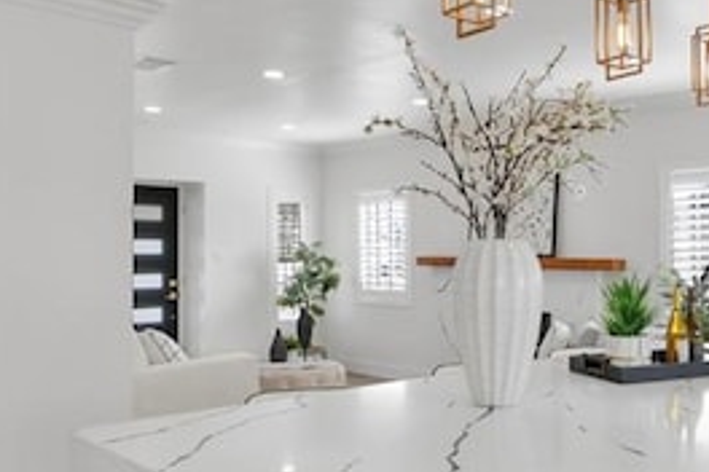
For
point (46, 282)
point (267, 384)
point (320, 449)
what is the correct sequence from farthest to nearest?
point (267, 384) > point (46, 282) > point (320, 449)

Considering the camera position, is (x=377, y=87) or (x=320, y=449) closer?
(x=320, y=449)

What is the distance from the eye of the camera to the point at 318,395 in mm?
2345

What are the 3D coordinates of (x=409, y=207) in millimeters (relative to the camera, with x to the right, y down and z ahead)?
(587, -283, 8446)

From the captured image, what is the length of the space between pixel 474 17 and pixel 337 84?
12.8 feet

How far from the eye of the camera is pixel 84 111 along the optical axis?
4122 mm

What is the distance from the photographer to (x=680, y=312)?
8.37 ft

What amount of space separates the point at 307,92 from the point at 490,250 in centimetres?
430

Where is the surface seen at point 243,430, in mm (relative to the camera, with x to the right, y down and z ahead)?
(-226, 422, 1909)

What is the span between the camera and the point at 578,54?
4.72m

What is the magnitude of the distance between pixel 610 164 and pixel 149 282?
4.61m

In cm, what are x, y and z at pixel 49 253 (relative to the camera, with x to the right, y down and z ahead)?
(-129, 7, 402)

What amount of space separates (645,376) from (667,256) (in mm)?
3887

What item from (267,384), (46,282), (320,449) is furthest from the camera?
(267,384)

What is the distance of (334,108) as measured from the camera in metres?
6.75

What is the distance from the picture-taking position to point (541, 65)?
4.98m

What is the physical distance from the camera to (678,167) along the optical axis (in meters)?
5.90

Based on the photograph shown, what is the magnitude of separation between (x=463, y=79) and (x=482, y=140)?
3355mm

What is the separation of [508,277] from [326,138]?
6.70 m

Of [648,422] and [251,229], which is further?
[251,229]

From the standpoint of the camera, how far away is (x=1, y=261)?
12.8 feet

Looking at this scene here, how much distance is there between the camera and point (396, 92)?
5973mm

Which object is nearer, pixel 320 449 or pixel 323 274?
pixel 320 449
